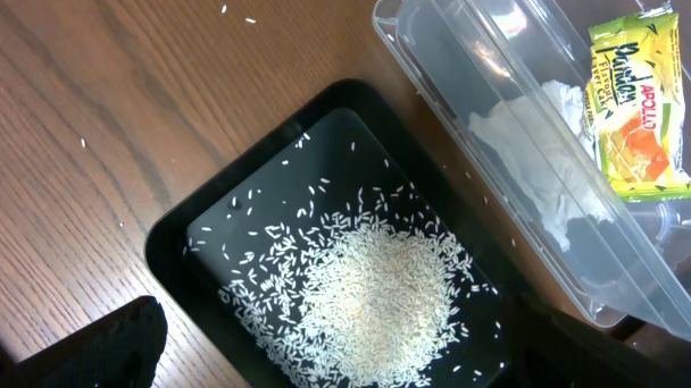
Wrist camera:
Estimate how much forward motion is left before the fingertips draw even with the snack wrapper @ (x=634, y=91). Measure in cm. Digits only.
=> 18.7
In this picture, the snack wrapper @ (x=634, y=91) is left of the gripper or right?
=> right
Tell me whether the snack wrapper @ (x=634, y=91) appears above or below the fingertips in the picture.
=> above
